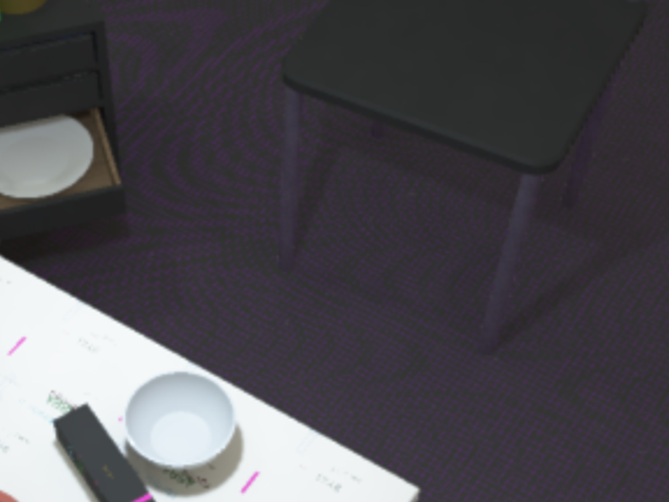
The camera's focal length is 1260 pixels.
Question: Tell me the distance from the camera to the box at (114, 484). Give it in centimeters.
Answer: 124

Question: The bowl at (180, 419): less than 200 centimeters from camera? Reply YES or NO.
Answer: YES.

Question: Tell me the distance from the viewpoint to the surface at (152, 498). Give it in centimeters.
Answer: 124

